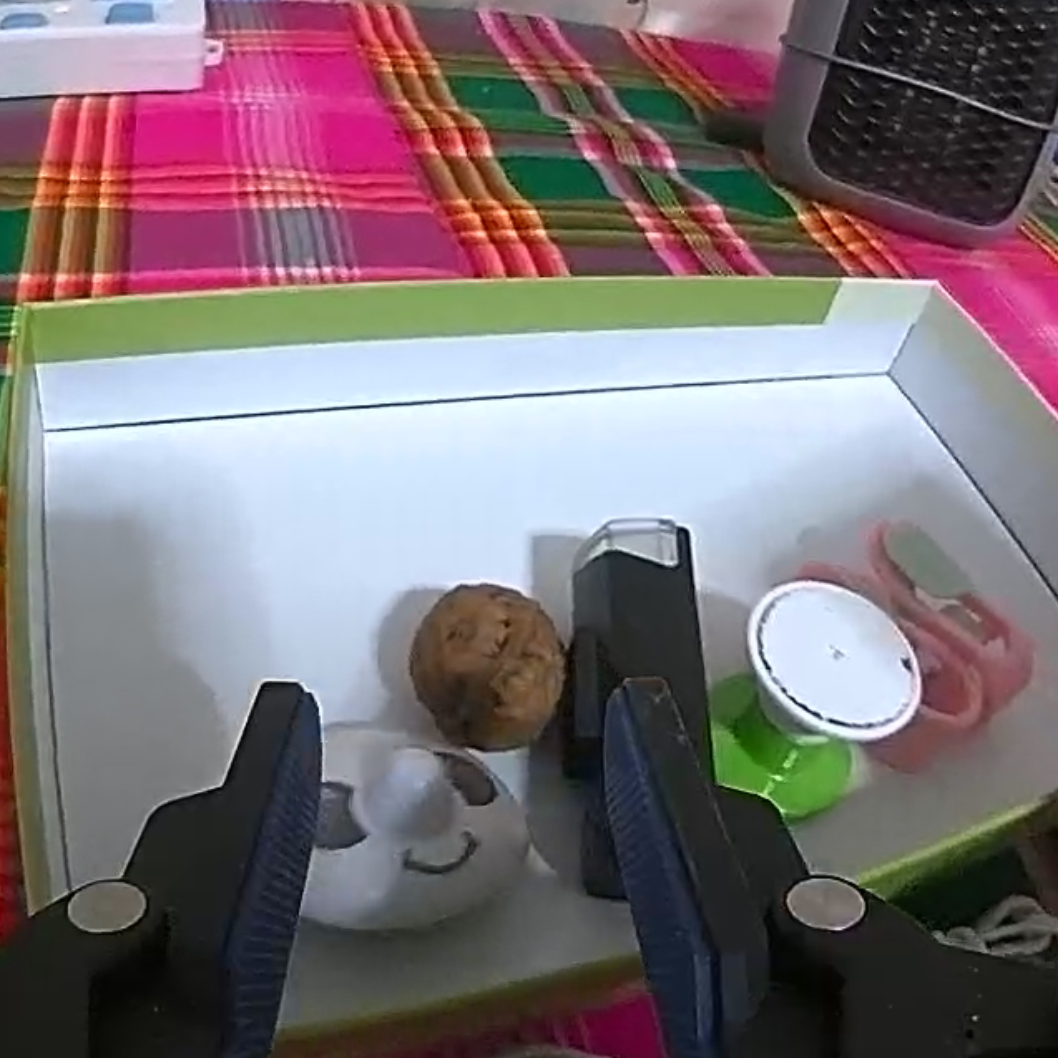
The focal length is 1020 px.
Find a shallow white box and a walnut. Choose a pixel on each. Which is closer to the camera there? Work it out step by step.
Shallow white box: pixel (253, 479), depth ≈ 21.6 cm
Walnut: pixel (482, 658), depth ≈ 16.6 cm
Comparison: 16.6 < 21.6
Closer to the camera: walnut
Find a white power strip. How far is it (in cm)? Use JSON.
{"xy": [123, 29], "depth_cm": 33.9}
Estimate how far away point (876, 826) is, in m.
0.177
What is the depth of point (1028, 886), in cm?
17.0
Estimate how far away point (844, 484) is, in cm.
25.0
